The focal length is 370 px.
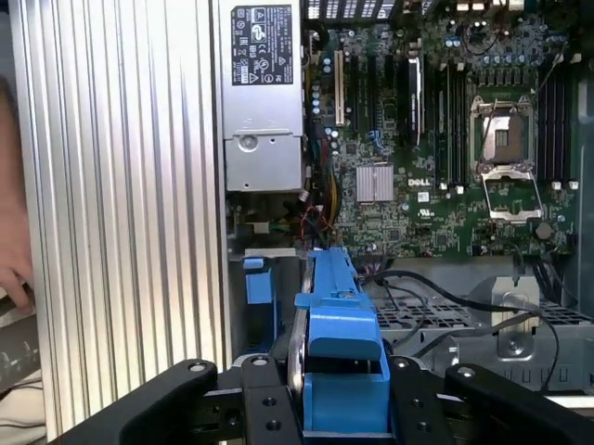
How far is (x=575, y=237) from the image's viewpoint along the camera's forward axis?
452mm

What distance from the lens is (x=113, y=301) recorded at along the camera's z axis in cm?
48.9

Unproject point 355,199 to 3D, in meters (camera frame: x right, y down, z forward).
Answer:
(0.072, -0.034, 0.452)

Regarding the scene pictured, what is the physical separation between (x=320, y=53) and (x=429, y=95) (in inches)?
5.50

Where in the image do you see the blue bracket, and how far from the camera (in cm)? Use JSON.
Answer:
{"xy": [338, 343], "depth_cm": 9.8}

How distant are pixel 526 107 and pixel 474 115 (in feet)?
0.206

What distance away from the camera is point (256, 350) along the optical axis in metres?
0.387

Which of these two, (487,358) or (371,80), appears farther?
(371,80)

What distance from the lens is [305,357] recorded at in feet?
0.343

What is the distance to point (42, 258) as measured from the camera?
49.2 cm

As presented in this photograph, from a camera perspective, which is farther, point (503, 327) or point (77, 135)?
point (77, 135)

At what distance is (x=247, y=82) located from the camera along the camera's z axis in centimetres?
30.2

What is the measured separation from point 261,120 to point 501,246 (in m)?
0.342

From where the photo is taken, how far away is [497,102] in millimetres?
436

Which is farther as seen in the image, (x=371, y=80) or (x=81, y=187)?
(x=81, y=187)

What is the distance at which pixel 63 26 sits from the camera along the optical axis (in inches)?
18.46

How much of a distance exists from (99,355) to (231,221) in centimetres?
31.7

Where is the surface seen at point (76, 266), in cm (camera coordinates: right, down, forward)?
(-29.6, 5.2, 49.2)
